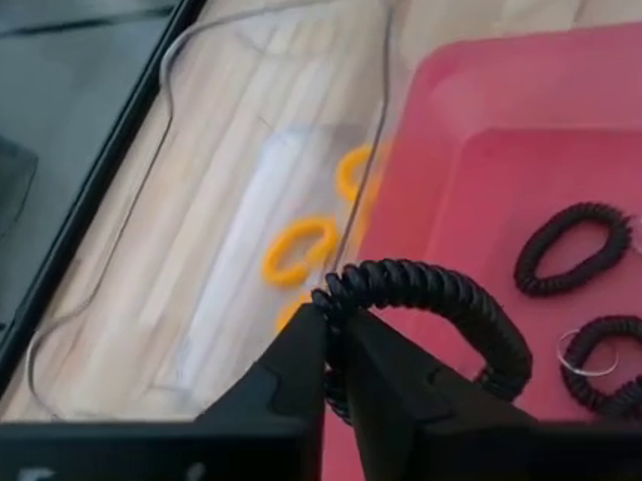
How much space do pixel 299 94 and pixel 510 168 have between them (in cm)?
19.1

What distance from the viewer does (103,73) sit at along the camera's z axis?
2474 millimetres

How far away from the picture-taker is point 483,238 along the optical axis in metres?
0.281

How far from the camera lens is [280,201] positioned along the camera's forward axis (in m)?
0.367

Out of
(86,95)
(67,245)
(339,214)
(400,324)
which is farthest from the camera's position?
(86,95)

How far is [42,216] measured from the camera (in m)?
2.175

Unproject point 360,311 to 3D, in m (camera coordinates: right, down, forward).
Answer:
(0.008, 0.015, 0.102)

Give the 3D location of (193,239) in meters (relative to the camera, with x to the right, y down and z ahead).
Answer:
(-0.106, -0.001, 0.394)

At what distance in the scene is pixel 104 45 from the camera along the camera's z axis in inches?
102.18

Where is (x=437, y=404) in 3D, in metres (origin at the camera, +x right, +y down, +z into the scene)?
(0.015, 0.021, 0.063)

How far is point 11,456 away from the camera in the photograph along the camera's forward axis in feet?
0.108

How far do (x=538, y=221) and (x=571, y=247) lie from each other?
0.074ft

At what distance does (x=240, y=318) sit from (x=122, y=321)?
0.410 feet

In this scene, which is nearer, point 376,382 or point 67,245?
point 376,382

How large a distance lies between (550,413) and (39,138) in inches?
112.89

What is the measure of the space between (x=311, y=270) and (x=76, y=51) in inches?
118.85

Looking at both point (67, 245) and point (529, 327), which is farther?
point (67, 245)

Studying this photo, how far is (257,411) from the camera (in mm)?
61

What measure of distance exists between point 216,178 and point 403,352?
356 mm

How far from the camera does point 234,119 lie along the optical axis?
1.423 ft

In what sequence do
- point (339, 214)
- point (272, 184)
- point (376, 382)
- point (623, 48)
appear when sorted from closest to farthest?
point (376, 382) → point (623, 48) → point (339, 214) → point (272, 184)

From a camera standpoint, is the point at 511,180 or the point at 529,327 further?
the point at 511,180

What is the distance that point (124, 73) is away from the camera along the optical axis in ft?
7.758
